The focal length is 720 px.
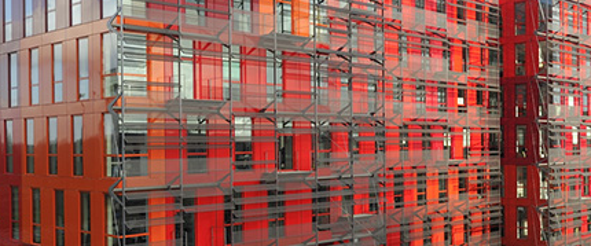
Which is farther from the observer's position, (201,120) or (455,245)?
(455,245)

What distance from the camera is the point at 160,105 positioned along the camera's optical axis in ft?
79.4

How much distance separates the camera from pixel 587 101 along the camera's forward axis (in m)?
44.6

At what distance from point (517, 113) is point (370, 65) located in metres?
14.5

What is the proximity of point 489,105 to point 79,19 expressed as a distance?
25.6m

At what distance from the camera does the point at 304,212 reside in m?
28.4

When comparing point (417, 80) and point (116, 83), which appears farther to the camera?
point (417, 80)

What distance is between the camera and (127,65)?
2415cm

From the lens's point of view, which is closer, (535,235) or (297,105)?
(297,105)

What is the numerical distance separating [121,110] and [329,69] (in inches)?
371

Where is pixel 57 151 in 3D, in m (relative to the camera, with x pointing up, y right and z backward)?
(-1.07, -8.07, -27.14)

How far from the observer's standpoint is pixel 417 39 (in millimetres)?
39580

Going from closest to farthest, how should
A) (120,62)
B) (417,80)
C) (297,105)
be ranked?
(120,62), (297,105), (417,80)

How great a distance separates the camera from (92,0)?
993 inches

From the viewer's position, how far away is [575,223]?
141 feet

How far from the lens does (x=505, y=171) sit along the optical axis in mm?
42882

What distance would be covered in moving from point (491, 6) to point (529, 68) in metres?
4.56

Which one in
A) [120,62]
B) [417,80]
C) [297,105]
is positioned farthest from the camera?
[417,80]

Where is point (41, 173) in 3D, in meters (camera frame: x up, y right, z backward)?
(-1.89, -8.86, -28.06)

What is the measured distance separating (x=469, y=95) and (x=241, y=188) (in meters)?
20.6

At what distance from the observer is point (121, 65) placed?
76.2 ft

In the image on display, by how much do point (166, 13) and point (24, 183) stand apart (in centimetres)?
934

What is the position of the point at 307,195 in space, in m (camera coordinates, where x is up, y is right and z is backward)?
(-2.83, 0.50, -28.31)
